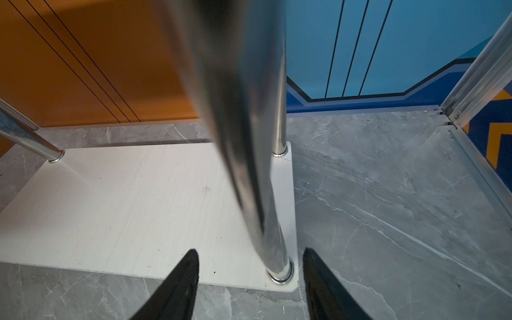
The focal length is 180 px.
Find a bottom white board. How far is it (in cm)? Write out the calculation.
Location: (112, 210)
Edge pixels: (146, 276), (160, 145)
Size in the image = sqrt((160 - 146)^2 + (276 - 145)^2) = 132 px
True size: about 20.3 cm
Distance = focal length * true size / size in the image = 180 * 20.3 / 132 = 27.7 cm
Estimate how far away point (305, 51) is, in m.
0.350
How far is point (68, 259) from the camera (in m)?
0.248
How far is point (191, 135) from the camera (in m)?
0.445
